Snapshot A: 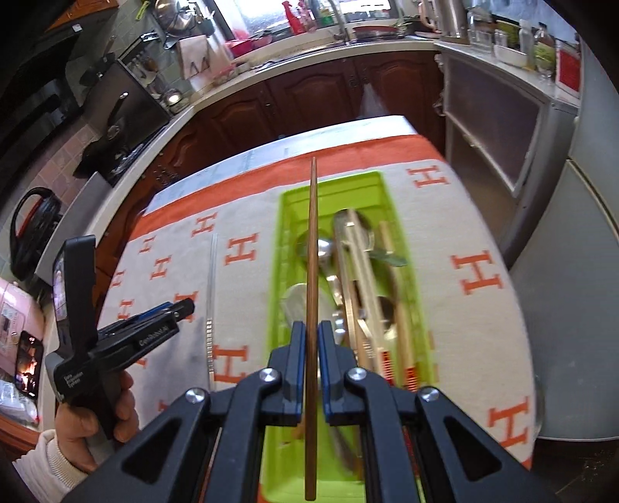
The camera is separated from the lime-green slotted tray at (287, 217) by 25.6 centimeters.
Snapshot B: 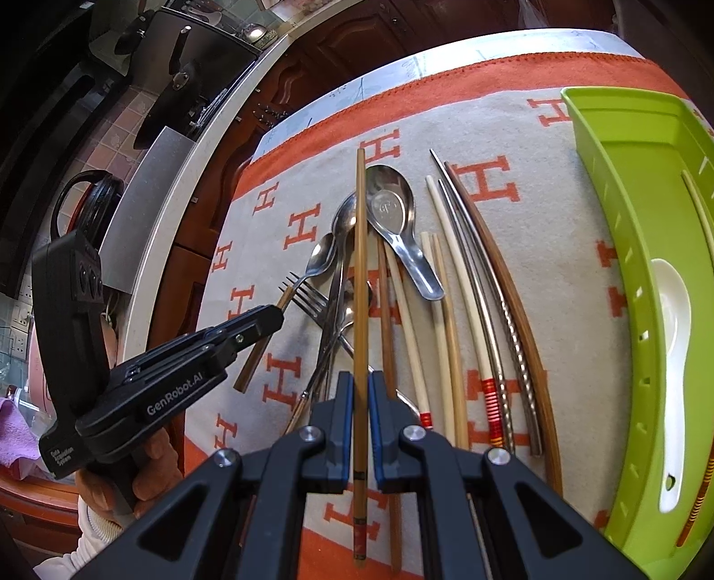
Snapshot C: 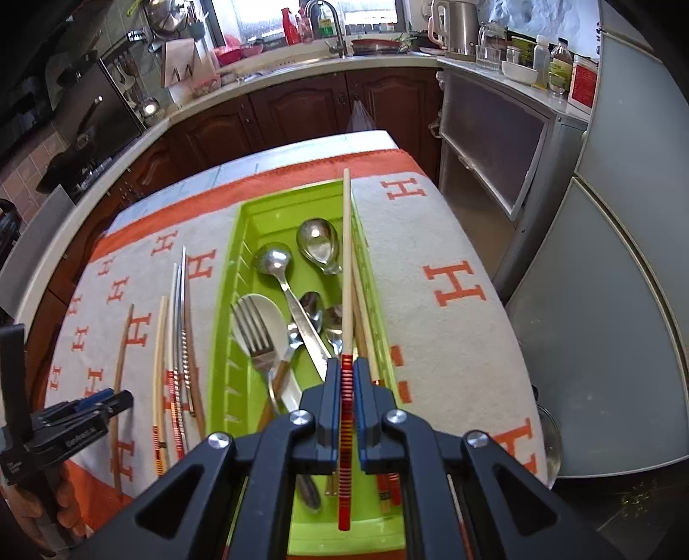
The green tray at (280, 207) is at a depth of 26.2 centimeters.
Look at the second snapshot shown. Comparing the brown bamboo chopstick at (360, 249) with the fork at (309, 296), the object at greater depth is the fork.
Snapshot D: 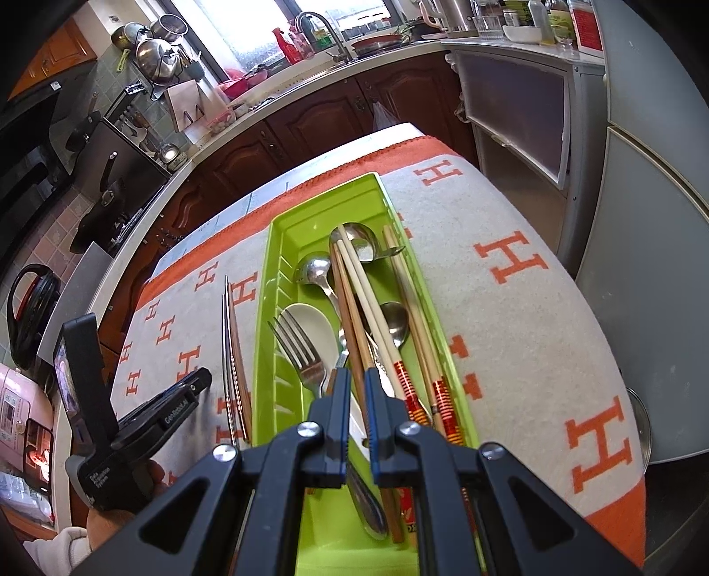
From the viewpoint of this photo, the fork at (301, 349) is 18.3 centimeters away.
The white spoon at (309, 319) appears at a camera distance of 19.1 centimeters.
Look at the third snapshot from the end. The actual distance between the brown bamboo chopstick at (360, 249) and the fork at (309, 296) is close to 10.2 centimeters.
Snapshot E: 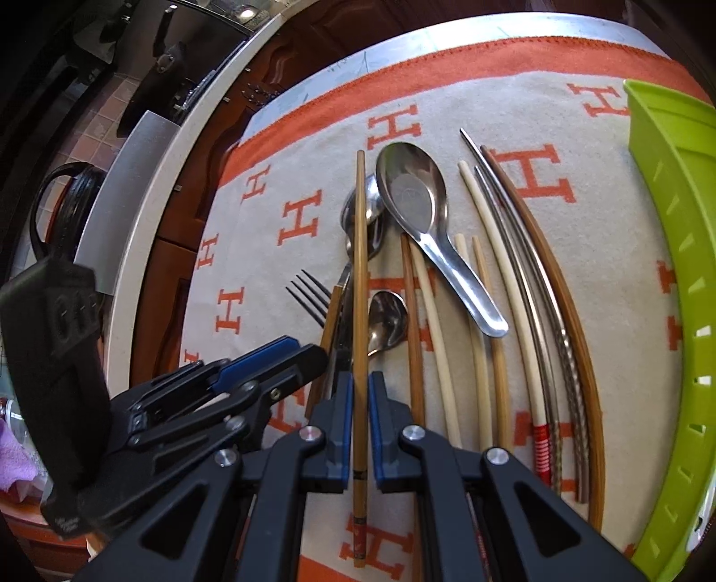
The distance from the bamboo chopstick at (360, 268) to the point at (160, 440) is 11.9 centimeters.
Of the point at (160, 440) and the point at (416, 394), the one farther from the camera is the point at (416, 394).
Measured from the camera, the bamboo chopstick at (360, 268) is 13.0 centimeters away.
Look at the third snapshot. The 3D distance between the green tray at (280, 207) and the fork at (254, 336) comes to 14.6 centimeters.
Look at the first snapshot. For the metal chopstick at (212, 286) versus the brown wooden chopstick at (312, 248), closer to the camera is the brown wooden chopstick.
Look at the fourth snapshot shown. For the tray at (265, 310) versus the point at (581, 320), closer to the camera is the point at (581, 320).
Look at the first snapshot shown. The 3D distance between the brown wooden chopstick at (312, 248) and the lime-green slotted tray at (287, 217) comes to 12.5 centimeters.
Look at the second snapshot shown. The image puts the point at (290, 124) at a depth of 41.5 centimeters.
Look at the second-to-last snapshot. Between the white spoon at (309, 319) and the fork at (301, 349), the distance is 2.3 centimeters.
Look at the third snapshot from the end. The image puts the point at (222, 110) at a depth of 74.0 centimeters.
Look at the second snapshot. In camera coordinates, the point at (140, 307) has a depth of 33.7 centimeters.
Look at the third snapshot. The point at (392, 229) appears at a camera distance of 26.5 centimeters.
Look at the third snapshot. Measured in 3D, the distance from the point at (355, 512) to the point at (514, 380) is 14.8 centimeters.
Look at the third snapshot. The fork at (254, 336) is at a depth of 18.5 centimeters.
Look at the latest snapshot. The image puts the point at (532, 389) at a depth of 10.0 centimeters.
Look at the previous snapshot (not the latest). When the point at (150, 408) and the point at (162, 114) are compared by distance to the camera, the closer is the point at (150, 408).
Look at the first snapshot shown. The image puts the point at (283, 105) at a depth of 83.2 centimeters.
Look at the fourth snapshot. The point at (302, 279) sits 24.3 centimeters from the camera.
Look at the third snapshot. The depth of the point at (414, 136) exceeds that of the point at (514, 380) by 76.1 centimeters.
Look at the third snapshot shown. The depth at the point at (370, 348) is 16.5 centimeters.
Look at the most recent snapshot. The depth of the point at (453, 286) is 11.7 centimeters.
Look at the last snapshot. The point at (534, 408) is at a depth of 9.8 centimeters.
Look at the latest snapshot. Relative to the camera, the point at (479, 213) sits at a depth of 13.4 centimeters.
